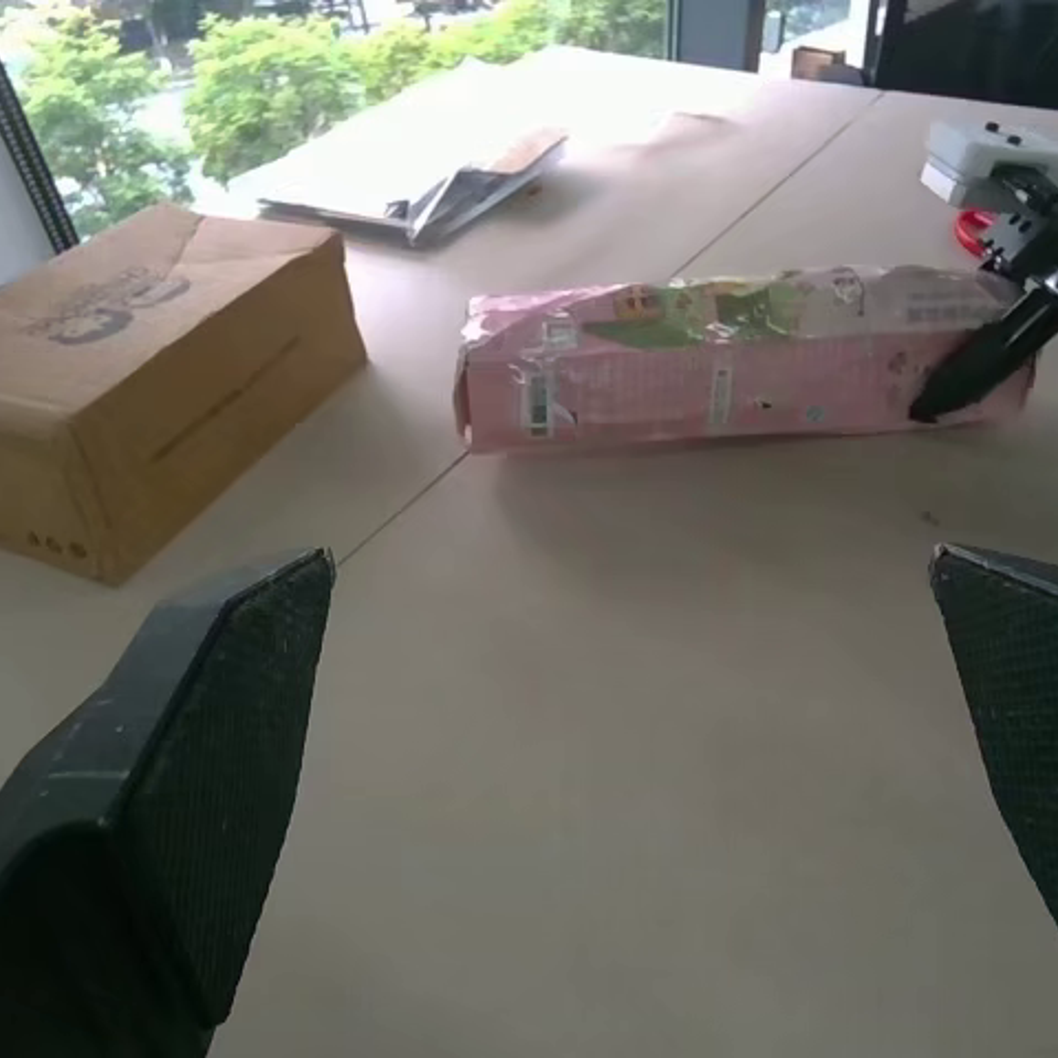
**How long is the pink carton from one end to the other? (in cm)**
At its longest, the pink carton measures roughly 22 centimeters.

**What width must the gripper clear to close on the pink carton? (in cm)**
The pink carton measures 7 centimeters across.

